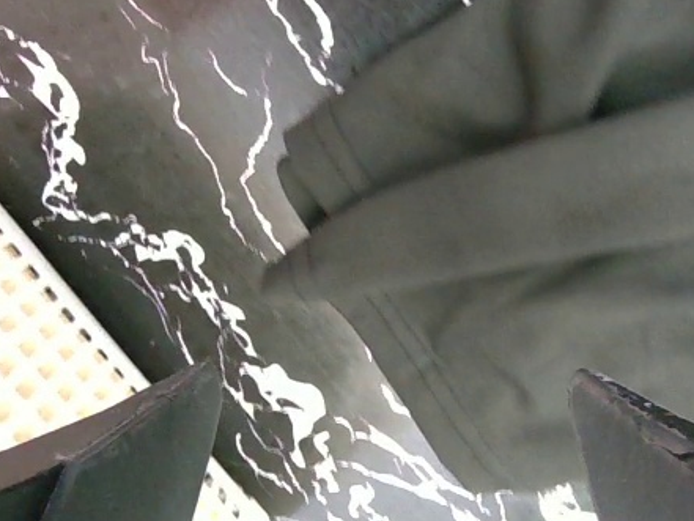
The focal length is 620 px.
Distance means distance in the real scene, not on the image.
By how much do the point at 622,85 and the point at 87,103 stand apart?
181 millimetres

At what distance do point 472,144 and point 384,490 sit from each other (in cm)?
17.2

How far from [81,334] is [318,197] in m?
0.126

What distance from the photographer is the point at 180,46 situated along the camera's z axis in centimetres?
21.1

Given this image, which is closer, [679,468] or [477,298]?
[679,468]

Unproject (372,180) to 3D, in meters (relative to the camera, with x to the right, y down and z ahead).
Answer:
(0.008, -0.024, 0.190)

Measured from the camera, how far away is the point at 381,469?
27.2 cm

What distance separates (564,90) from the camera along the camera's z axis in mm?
156

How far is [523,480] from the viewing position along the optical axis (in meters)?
0.215

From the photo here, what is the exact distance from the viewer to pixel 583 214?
16.1 centimetres

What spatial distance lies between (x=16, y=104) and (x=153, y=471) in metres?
0.185

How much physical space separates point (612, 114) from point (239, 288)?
6.03 inches

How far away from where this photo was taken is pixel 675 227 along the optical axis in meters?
0.155

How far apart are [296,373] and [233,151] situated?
96 millimetres

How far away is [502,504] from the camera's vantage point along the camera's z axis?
0.848ft

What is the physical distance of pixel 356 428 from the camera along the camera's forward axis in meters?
0.264

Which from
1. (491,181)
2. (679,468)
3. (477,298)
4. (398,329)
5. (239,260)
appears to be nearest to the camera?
(679,468)

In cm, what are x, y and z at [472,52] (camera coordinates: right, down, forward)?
(3.6, -5.9, 17.5)

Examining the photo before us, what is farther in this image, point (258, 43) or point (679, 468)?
point (258, 43)

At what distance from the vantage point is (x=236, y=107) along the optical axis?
0.703 ft

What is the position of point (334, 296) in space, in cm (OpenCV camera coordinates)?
(-0.4, 1.2, 19.8)

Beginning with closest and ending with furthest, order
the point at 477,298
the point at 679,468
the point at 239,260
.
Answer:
the point at 679,468 → the point at 477,298 → the point at 239,260

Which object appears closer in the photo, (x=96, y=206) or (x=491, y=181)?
(x=491, y=181)
